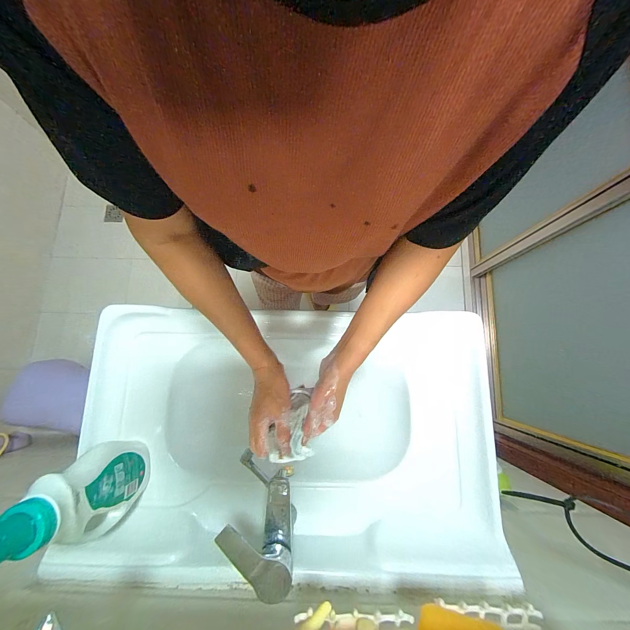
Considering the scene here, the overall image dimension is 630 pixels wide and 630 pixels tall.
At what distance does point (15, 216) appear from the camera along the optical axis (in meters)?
1.33

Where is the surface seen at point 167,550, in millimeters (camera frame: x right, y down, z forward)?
(-270, 431, 491)

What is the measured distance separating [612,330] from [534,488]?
604 millimetres

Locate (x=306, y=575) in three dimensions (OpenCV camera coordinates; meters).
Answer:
(-0.015, 0.444, 0.457)

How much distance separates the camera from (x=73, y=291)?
5.043ft

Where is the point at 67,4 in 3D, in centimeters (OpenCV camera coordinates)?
(-12.7, -16.0, 13.8)

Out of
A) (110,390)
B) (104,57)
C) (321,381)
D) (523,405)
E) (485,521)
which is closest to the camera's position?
(104,57)

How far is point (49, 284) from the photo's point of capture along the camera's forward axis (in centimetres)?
144.1

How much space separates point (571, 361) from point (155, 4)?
1.26 m

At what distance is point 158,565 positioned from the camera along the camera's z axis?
46.5cm

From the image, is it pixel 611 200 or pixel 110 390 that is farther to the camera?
pixel 611 200

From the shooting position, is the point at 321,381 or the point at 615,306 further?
the point at 615,306

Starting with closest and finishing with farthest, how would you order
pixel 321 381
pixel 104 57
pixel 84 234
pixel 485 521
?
pixel 104 57
pixel 321 381
pixel 485 521
pixel 84 234

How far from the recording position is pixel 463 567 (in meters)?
0.49

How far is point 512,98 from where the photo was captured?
0.17 metres

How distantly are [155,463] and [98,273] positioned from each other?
1682mm

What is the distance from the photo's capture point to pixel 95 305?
1660 mm

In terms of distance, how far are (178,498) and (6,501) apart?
1133mm

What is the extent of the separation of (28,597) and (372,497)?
1.992 feet

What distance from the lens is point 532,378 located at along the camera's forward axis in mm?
1036

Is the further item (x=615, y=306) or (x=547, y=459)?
(x=547, y=459)

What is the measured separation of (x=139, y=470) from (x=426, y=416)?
23.77 inches

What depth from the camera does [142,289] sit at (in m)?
1.43
